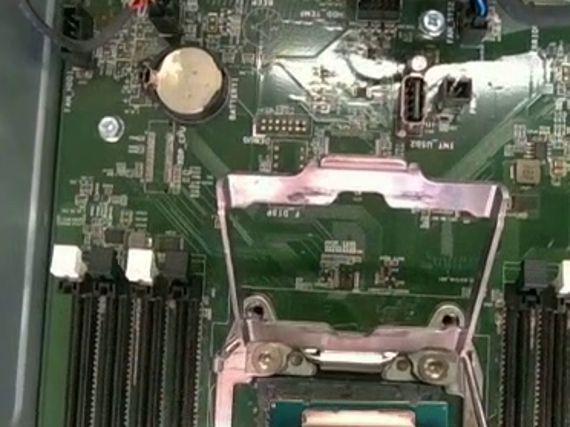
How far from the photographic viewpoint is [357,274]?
0.177m

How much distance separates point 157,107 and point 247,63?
0.030m

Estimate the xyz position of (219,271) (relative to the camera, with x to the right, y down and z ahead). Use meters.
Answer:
(-0.019, 0.017, 0.181)

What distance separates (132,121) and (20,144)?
32 mm

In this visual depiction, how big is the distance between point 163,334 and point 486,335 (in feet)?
0.307

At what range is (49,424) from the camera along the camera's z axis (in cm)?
17.9

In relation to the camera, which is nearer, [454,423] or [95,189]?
[454,423]

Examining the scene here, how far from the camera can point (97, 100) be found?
0.619ft

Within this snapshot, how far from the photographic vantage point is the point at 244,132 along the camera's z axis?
0.603 ft

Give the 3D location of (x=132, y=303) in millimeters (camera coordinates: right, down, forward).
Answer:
(-44, 26, 177)

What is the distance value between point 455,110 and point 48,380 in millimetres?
144

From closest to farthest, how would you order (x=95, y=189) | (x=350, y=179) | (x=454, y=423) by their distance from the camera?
(x=350, y=179) → (x=454, y=423) → (x=95, y=189)

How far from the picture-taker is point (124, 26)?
0.190 metres

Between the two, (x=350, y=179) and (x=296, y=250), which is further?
(x=296, y=250)

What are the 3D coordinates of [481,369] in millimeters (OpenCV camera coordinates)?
(57, 45, 170)

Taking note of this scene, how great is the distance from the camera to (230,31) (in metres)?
0.187

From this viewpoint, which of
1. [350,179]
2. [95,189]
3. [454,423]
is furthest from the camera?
[95,189]

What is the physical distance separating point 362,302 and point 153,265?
2.36 inches

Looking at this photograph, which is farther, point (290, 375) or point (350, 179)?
point (290, 375)

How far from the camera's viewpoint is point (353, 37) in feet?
0.600

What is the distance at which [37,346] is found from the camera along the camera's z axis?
0.181 metres

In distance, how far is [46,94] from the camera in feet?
0.606
